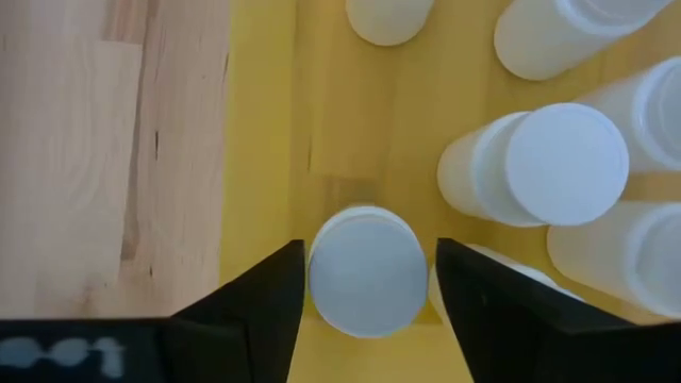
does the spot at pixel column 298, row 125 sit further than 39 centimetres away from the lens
No
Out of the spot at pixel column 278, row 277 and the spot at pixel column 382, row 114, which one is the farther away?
The spot at pixel column 382, row 114
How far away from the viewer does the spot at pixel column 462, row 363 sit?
Around 16.9 centimetres
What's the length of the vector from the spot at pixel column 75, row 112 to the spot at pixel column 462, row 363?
Around 23.4 centimetres
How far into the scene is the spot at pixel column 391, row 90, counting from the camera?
Around 17.0 centimetres
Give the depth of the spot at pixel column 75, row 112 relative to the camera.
Around 17.6 centimetres
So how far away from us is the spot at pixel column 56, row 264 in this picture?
Around 17.7 centimetres
